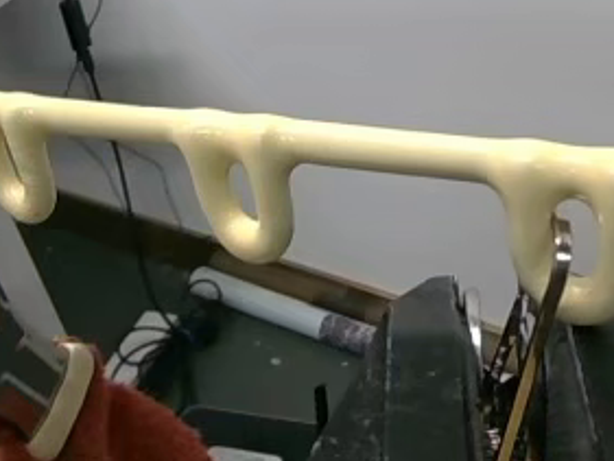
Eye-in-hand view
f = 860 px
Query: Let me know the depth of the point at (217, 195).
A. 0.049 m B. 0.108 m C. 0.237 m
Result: B
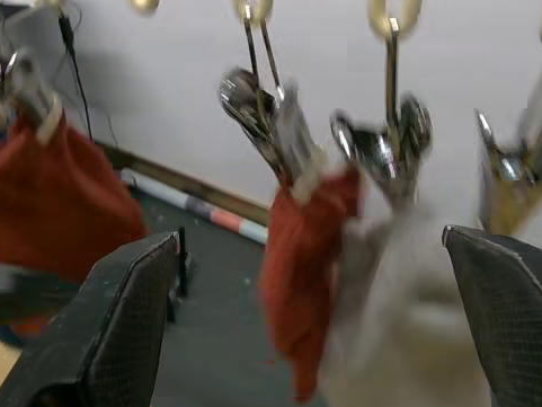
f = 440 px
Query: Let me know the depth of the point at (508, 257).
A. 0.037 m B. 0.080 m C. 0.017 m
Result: B
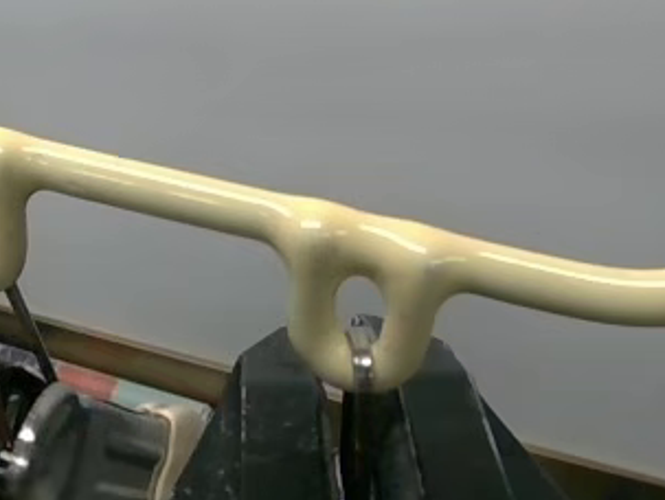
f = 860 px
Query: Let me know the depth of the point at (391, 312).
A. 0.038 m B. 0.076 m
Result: B
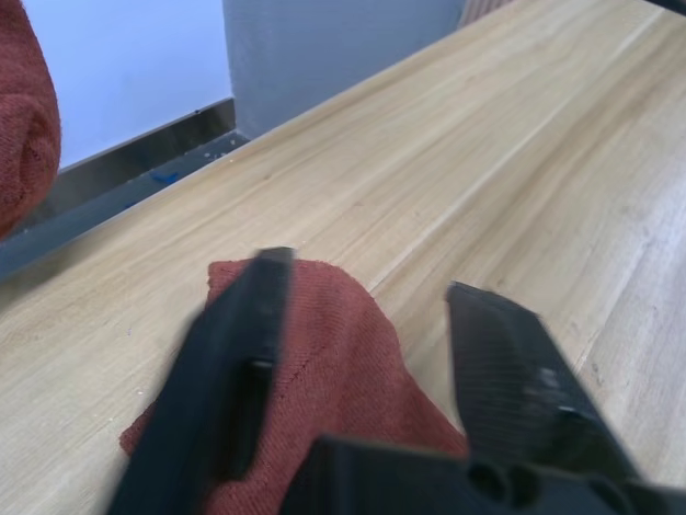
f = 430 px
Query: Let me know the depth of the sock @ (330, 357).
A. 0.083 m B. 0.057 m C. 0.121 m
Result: C
